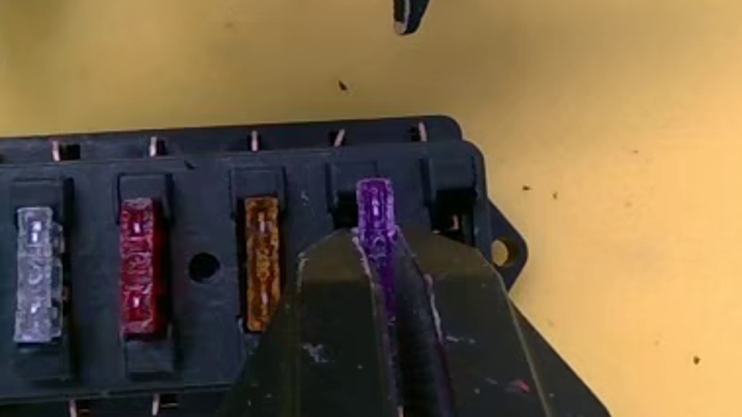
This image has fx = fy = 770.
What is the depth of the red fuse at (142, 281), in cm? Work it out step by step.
Actual size ≈ 2.0 cm
Edges: (141, 198), (144, 335)
Size in the image = √((144 − 141)² + (335 − 198)²) = 137 px
Depth = focal length × actual size ÷ size in the image = 770 × 2.0 ÷ 137 = 11.2 cm
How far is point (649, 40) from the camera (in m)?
0.158
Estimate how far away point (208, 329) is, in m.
0.116
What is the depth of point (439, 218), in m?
0.125
